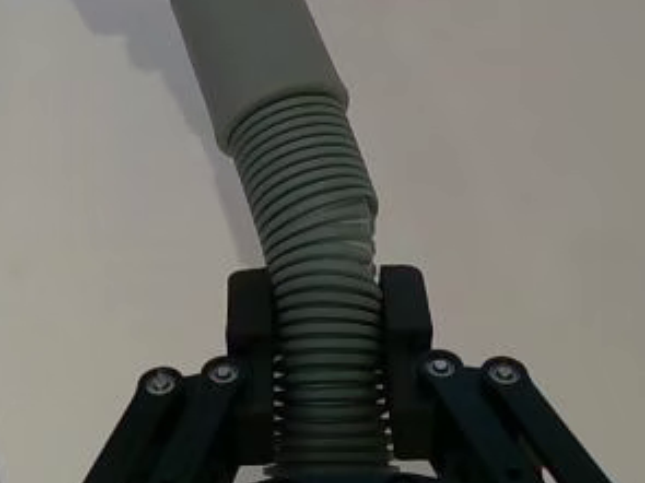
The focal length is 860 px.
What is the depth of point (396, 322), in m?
0.165
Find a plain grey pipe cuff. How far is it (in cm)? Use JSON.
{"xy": [241, 12], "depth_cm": 20.1}
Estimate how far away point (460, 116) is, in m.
0.411
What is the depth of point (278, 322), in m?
0.170
